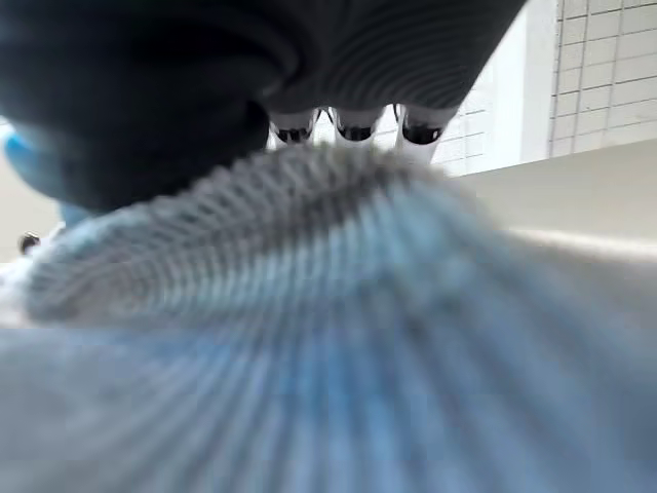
(1) Find the real distance, not the image one, between the spot at pixel (186, 353) and the spot at pixel (351, 308). A rough figure will do.
Solution: about 3 centimetres
(2) The spot at pixel (381, 265) — depth? A rough figure will do.
Solution: about 7 centimetres
(3) Tell me the distance from the viewpoint to the spot at pixel (291, 383). A rough figure will do.
Solution: about 6 centimetres
